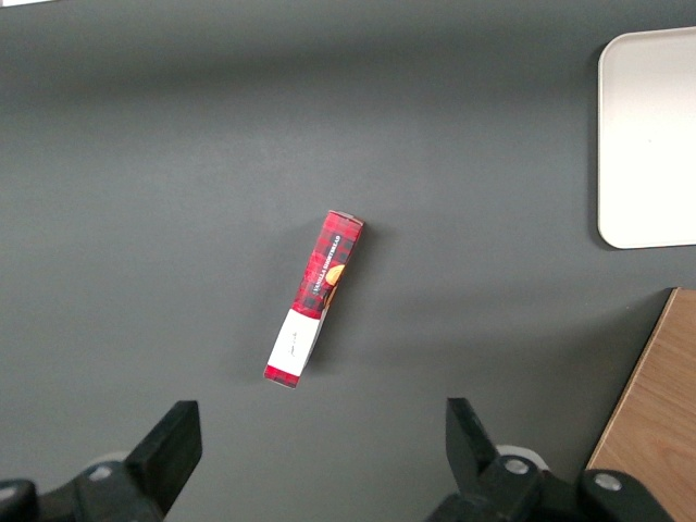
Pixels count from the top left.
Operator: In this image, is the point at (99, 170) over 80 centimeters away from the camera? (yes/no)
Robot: No.
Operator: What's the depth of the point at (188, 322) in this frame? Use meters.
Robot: Its depth is about 0.572 meters.
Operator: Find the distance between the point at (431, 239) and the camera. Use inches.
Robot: About 21.5 inches.
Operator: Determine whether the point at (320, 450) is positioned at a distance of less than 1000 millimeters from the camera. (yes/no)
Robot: Yes.
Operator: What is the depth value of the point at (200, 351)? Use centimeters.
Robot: About 57.8 centimeters from the camera.
